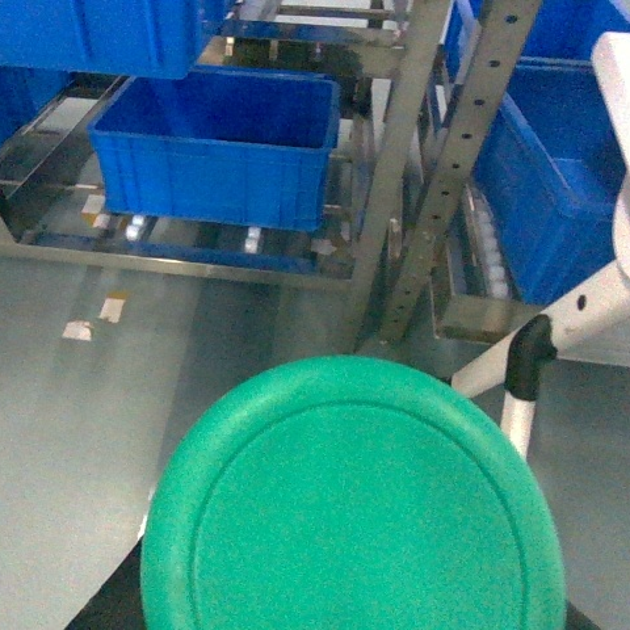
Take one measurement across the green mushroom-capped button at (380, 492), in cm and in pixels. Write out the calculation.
Real size ≈ 5.0 cm
Edge pixels: (155, 492), (541, 492)
Apparent size = 541 - 155 = 386 px
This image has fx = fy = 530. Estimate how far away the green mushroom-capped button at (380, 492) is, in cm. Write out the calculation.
Depth = focal length · real size / apparent size = 530 · 5.0 / 386 = 6.9 cm
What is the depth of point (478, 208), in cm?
94.6
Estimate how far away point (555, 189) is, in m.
0.658
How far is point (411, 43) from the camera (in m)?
0.573
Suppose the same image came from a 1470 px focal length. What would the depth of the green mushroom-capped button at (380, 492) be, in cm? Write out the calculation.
Depth = focal length · real size / apparent size = 1470 · 5.0 / 386 = 19.0 cm
